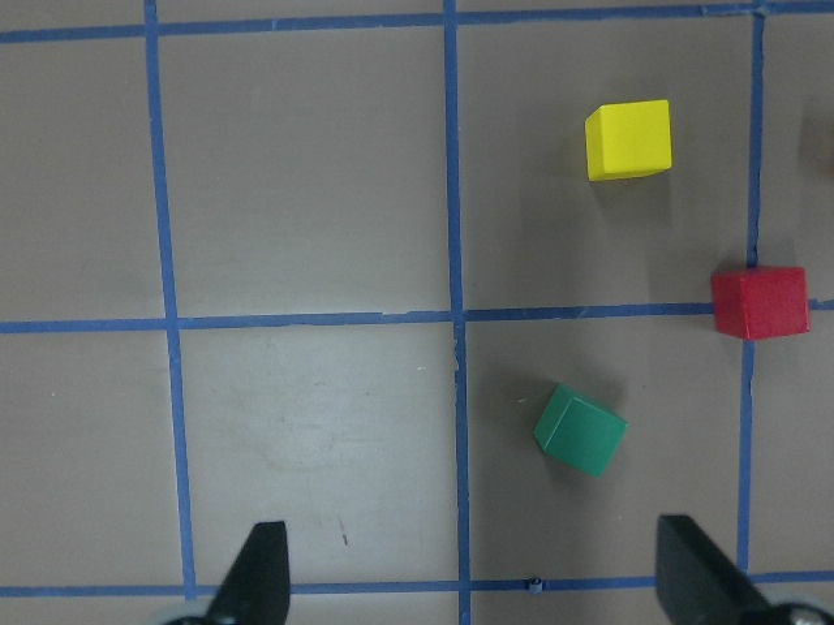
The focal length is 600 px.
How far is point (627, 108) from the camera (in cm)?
43.6
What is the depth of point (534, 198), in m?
0.491
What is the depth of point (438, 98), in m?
0.483
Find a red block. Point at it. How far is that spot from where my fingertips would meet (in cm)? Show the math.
Where the fingertips would meet: pixel (467, 531), depth ≈ 16.0 cm
Red block: pixel (760, 302), depth ≈ 44.8 cm
Ahead = object depth − fingertip depth = 44.8 − 16.0 = 28.8 cm
Right of the fingertips ≈ 24.0 cm
Down from the fingertips ≈ -6.6 cm
Total distance = √(ahead² + right² + down²) = √(28.8² + 24.0² + (-6.6)²) = 38.1 cm
